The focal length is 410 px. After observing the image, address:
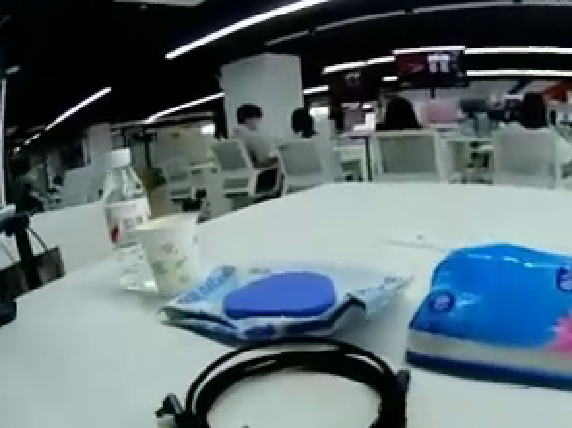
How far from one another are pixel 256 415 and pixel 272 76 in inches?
234.72

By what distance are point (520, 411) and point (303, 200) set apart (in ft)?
2.81

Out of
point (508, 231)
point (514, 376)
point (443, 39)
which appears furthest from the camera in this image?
point (443, 39)

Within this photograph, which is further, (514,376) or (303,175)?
(303,175)

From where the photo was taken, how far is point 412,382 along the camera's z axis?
0.761ft

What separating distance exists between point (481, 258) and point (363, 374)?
0.11m

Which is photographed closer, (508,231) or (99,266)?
(508,231)

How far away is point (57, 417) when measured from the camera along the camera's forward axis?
23.7 cm

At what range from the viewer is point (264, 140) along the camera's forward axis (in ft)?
12.68

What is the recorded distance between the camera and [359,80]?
403.4 centimetres

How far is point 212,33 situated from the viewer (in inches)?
195.93

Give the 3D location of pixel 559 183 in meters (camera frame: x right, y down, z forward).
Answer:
(1.877, -0.311, 2.418)

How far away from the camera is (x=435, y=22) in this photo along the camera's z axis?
16.736 ft

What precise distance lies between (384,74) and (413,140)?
1.48 m

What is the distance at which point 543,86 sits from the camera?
15.626 ft

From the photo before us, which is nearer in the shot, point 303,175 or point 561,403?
point 561,403

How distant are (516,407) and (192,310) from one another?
0.27 meters

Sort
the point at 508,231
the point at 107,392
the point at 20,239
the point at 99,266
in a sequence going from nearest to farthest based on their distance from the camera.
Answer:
1. the point at 107,392
2. the point at 508,231
3. the point at 99,266
4. the point at 20,239

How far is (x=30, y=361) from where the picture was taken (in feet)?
1.09

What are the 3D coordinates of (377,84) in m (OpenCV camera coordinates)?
(0.877, -1.334, 3.931)

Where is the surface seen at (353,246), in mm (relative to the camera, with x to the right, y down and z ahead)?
(92, 44, 551)

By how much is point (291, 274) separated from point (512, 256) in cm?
21.4

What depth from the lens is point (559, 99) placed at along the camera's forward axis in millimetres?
4686
